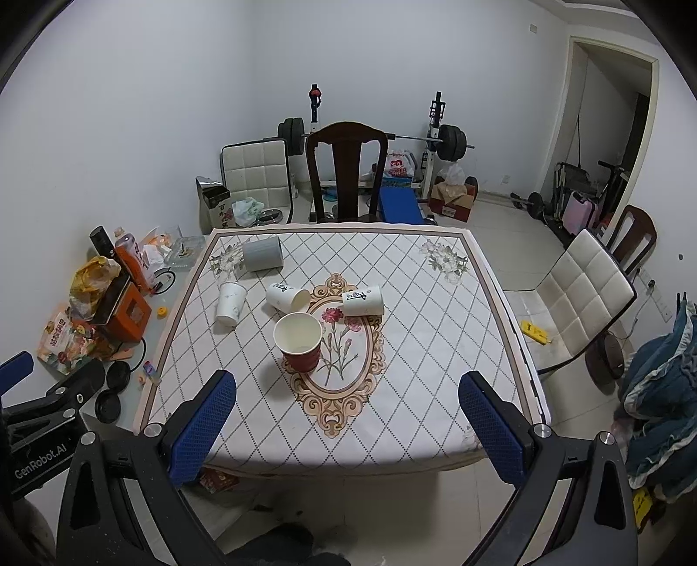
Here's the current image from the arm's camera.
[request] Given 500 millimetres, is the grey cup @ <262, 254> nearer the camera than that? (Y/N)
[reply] N
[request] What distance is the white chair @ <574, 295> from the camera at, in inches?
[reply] 32.6 inches
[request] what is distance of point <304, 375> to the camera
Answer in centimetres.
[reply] 52.2 centimetres
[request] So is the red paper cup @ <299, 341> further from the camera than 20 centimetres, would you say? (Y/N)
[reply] Y
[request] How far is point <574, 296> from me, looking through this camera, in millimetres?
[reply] 828 millimetres
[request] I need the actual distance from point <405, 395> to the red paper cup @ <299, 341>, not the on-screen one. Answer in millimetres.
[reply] 231 millimetres
